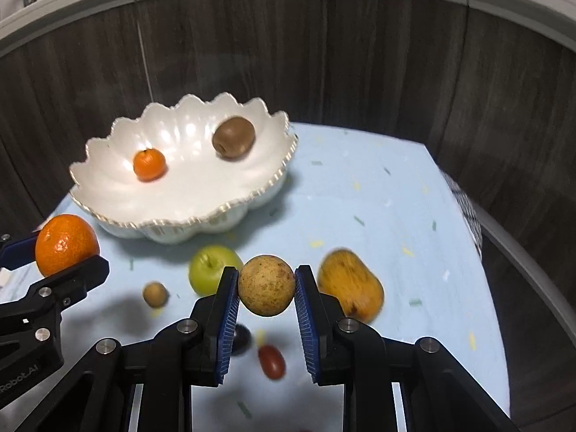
Is a rightward move in the image the correct choice for getting from the green apple to the yellow-orange mango?
A. yes B. no
A. yes

If you cut out the yellow-orange mango and the green apple and pasted them in a row reversing their left-to-right order, which would be leftmost, the yellow-orange mango or the green apple?
A. the yellow-orange mango B. the green apple
A. the yellow-orange mango

If the true camera distance of the small orange tangerine seen at column 149, row 164 were mistakenly recorded as the distance of the green apple, would the recorded value for the green apple be too high or too low?
A. too low B. too high
B. too high

With depth measured from the camera, does `depth(the small orange tangerine seen at column 149, row 164) < depth(the yellow-orange mango)` hold?
A. yes B. no
B. no

